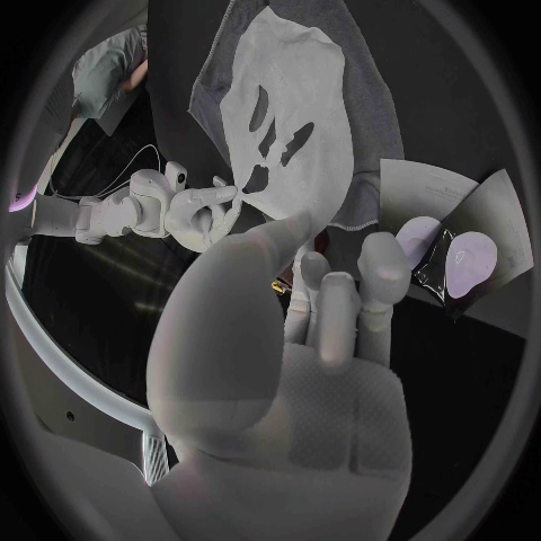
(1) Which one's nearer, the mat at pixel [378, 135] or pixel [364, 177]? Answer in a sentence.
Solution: Of the mat at pixel [378, 135] and pixel [364, 177], the one in front from the camera's view is the mat at pixel [378, 135].
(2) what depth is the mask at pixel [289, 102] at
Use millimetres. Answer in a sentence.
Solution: The mask at pixel [289, 102] sits 130 millimetres from the camera.
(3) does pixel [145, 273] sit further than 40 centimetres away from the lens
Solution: yes
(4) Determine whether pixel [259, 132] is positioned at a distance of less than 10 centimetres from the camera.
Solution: no
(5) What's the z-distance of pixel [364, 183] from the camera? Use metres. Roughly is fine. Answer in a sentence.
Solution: Relative to the camera, pixel [364, 183] sits at a depth of 0.15 metres.
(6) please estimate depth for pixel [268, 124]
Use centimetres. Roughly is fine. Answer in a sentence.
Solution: Pixel [268, 124] sits 17 centimetres from the camera.
